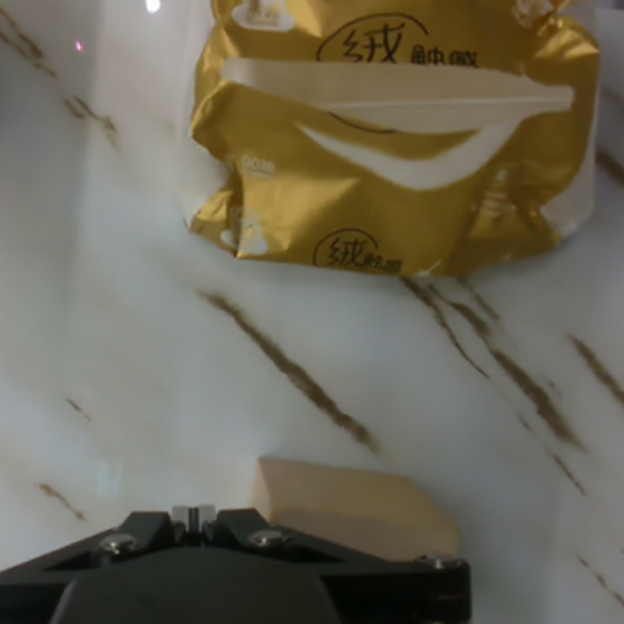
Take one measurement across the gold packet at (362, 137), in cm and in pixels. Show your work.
Actual size: about 12.7 cm
Endpoints: (191, 137), (593, 137)
Size in the image = 593 - 191 = 402 px
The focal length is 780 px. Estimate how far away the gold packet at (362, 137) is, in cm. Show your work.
Distance = focal length * actual size / size in the image = 780 * 12.7 / 402 = 24.6 cm
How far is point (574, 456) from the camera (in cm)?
30.0
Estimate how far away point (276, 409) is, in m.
0.30
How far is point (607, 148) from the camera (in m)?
0.29
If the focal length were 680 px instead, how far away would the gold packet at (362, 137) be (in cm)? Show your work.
Distance = focal length * actual size / size in the image = 680 * 12.7 / 402 = 21.5 cm
